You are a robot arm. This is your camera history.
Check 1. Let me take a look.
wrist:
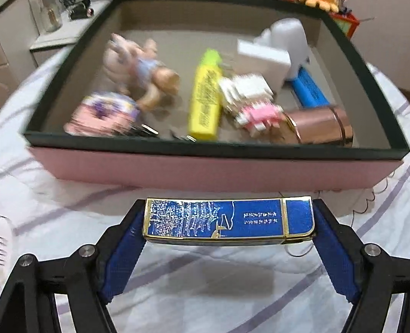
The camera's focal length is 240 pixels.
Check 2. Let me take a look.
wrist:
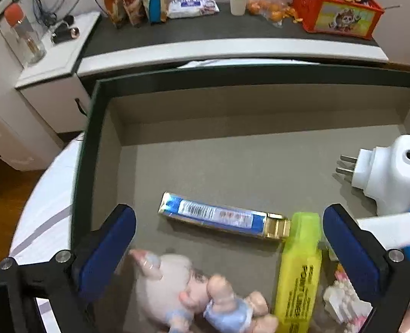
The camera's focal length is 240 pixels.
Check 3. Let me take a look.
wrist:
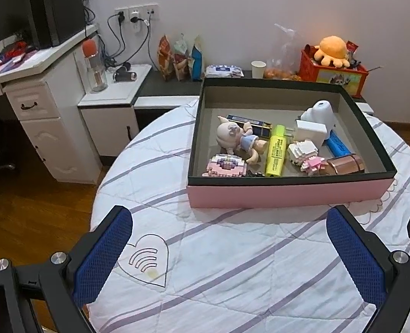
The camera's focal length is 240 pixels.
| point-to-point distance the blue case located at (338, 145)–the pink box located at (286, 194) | 150 mm |
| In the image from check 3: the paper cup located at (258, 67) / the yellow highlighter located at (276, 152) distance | 898 mm |
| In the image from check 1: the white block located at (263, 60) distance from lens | 188 mm |
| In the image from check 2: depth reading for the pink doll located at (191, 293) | 102 mm |
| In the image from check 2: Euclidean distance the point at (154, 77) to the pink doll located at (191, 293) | 130 mm |
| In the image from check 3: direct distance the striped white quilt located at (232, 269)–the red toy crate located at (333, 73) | 1072 mm |
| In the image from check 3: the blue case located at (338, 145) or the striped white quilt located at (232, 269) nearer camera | the striped white quilt |
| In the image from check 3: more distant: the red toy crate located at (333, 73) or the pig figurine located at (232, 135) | the red toy crate |
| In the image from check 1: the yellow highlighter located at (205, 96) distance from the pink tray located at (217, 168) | 79 mm |
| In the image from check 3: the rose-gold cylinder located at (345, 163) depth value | 273 mm |
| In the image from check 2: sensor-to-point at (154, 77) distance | 147 mm |
